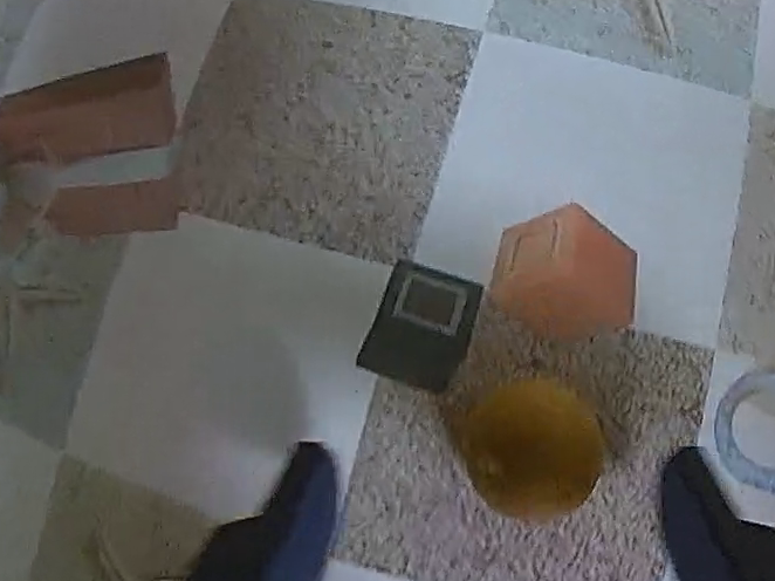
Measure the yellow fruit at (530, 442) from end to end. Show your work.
Real span ≈ 2.7 cm
Endpoints: (500, 384), (568, 513)
Span in the image = √((568 - 500)² + (513 - 384)²) = 146 px
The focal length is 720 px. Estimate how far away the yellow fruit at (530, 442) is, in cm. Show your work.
Distance = focal length × real span / span in the image = 720 × 2.7 / 146 = 13.3 cm
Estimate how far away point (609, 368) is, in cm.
14.6
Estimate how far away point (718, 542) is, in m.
0.092
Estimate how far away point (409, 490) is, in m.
0.139
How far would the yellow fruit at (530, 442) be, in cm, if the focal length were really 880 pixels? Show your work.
Distance = focal length × real span / span in the image = 880 × 2.7 / 146 = 16.3 cm
